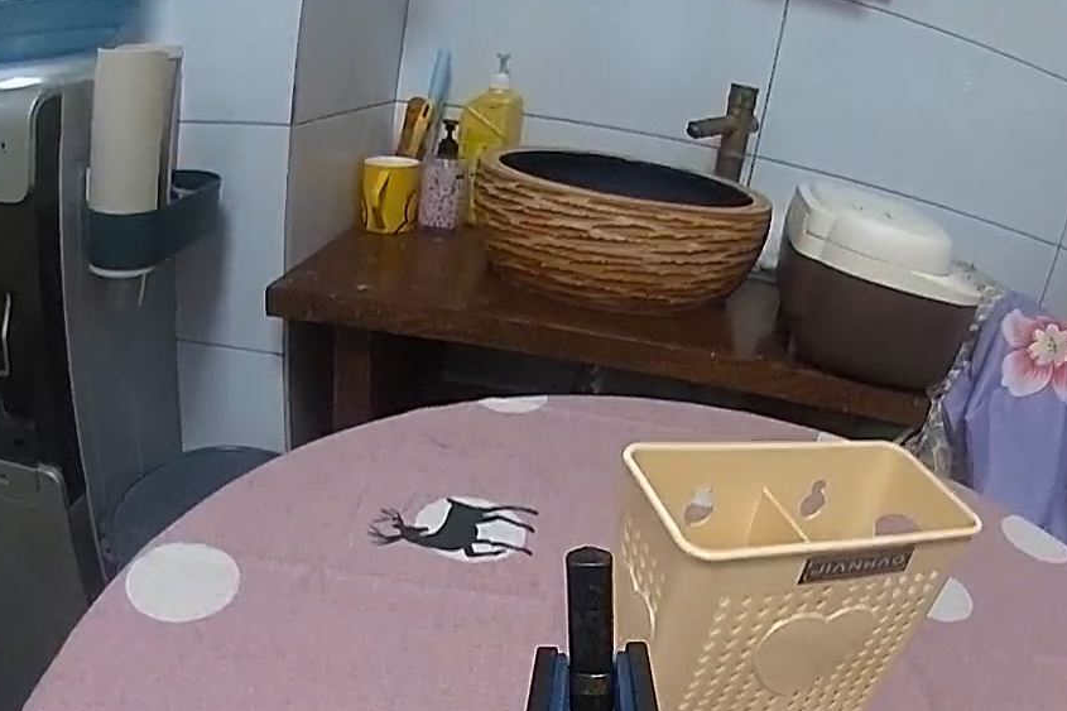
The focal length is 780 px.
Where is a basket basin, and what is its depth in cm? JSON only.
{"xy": [623, 231], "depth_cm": 81.9}
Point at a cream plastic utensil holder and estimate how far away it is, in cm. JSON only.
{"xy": [787, 604], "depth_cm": 27.7}
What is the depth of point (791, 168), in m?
1.171
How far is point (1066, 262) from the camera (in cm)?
120.0
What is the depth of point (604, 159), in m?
1.094
